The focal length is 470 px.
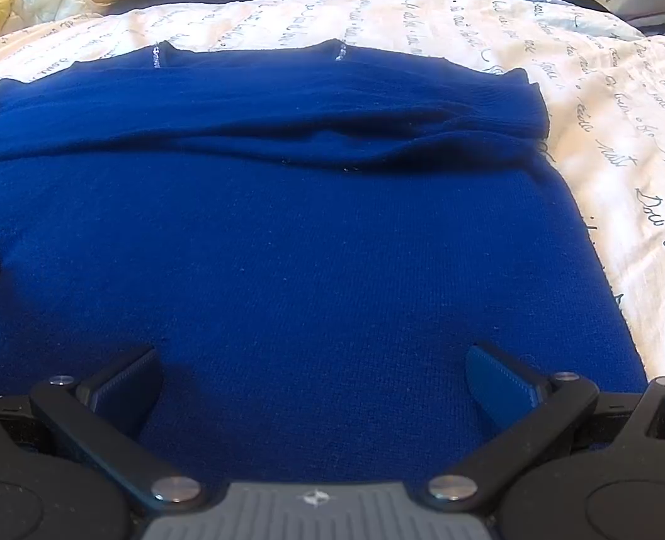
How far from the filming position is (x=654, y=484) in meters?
0.051

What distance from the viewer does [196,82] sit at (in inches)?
12.99

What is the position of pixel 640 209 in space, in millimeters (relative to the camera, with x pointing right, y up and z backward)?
(175, 31, -224)

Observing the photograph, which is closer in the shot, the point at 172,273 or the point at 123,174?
the point at 172,273

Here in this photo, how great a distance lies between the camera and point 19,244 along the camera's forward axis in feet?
0.627

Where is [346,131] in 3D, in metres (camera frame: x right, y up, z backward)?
(0.008, 0.079, -0.261)

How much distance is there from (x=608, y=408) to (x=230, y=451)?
99mm

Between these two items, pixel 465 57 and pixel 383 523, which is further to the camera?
pixel 465 57

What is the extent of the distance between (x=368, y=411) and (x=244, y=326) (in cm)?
5.3

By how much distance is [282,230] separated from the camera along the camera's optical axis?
0.659 feet

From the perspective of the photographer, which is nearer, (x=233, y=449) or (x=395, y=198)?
(x=233, y=449)

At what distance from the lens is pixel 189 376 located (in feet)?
0.478

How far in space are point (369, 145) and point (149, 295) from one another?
142mm

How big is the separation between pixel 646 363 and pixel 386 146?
6.72 inches

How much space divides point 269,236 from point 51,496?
0.511ft

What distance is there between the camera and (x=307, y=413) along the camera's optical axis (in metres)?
0.137

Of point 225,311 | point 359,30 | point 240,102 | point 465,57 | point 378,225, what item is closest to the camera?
point 225,311

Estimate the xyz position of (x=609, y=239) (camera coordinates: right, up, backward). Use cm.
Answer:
(13.8, 1.3, -20.5)

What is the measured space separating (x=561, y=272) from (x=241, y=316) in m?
0.128

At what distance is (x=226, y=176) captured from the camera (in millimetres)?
235

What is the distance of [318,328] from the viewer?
6.35 inches

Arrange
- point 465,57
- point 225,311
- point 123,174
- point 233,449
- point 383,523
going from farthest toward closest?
point 465,57
point 123,174
point 225,311
point 233,449
point 383,523

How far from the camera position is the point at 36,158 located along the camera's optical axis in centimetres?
25.4
